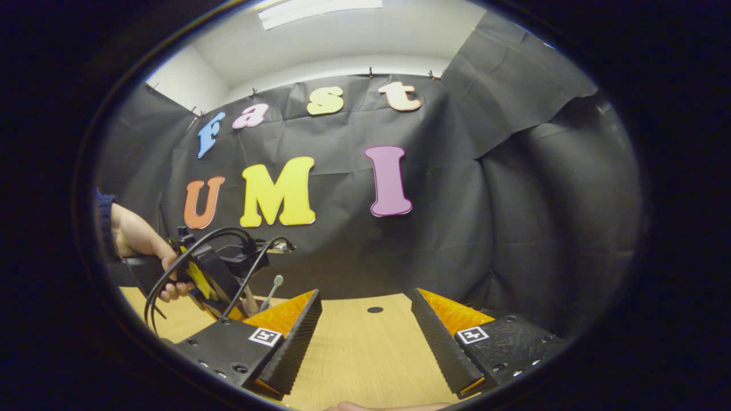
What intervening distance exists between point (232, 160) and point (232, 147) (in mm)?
108

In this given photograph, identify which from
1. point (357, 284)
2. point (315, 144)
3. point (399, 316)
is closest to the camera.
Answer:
point (399, 316)

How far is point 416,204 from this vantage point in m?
0.672

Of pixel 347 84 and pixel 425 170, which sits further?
pixel 347 84

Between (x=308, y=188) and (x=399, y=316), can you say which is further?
(x=308, y=188)

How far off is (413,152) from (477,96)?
0.467 m

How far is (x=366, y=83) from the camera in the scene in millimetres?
859

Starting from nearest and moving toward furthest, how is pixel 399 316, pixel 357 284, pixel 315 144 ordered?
pixel 399 316 → pixel 357 284 → pixel 315 144

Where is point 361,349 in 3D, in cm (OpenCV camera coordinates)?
(-1.2, 34.6, 29.2)

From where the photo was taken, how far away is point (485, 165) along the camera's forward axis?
0.620 metres

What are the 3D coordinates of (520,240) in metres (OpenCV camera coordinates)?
(0.549, 0.120, 0.478)

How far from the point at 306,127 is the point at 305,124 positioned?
2.6cm

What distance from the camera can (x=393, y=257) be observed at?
2.149 ft

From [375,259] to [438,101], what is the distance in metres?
0.930

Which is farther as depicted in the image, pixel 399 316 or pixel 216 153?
pixel 216 153

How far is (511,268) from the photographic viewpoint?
1.649 ft

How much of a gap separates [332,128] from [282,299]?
35.40 inches

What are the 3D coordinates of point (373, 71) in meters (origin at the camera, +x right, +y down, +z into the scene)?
(0.040, -1.072, 0.902)

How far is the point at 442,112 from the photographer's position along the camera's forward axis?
739mm

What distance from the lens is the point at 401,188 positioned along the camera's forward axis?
2.204 ft

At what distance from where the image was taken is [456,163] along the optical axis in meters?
0.676

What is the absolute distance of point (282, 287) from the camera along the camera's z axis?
628 mm

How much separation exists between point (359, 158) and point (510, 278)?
2.734 feet
